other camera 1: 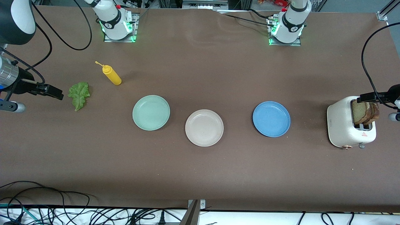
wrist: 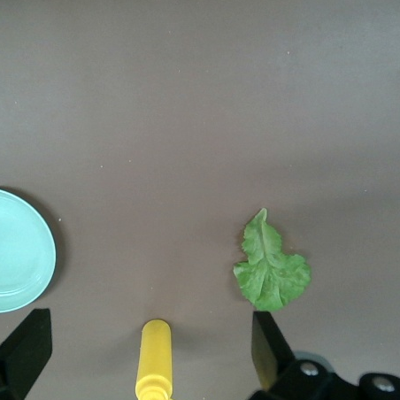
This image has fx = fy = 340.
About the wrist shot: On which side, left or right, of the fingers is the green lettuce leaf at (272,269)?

right

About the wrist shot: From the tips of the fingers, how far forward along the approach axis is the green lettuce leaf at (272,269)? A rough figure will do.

~37 centimeters

